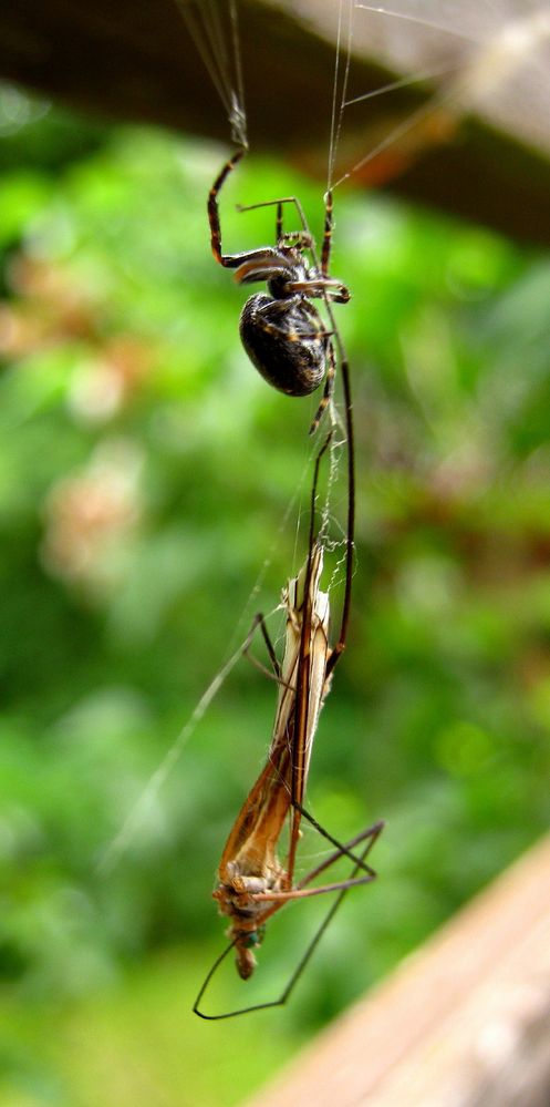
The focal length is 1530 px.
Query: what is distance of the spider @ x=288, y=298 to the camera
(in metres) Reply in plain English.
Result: Looking through the camera, the spider @ x=288, y=298 is about 0.101 metres away.
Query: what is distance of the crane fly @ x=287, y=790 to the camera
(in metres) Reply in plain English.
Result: Looking through the camera, the crane fly @ x=287, y=790 is about 0.099 metres away.
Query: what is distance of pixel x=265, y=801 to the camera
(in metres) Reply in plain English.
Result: Looking through the camera, pixel x=265, y=801 is about 0.102 metres away.
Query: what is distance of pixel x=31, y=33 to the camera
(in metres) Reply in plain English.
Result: Looking through the camera, pixel x=31, y=33 is about 0.104 metres away.
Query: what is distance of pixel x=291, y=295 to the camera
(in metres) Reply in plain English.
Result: Looking through the camera, pixel x=291, y=295 is about 0.101 metres away.
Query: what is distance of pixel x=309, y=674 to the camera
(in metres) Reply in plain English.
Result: Looking through the camera, pixel x=309, y=674 is about 0.095 metres away.
